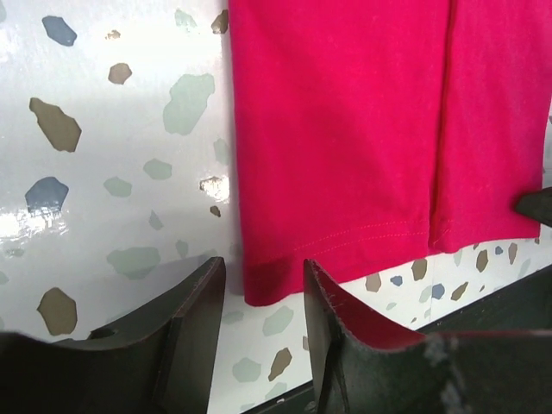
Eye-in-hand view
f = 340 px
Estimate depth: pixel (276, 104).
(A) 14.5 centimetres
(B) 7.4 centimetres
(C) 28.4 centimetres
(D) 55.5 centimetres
(A)

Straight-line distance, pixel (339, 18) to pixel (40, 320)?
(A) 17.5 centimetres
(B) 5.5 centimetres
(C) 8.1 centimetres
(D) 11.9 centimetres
(A)

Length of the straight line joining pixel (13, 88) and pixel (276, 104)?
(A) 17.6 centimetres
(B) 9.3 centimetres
(B)

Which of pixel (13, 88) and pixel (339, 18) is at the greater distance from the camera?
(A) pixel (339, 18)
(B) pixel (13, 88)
(A)

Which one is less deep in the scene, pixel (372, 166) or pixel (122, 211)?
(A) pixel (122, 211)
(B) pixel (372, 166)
(A)

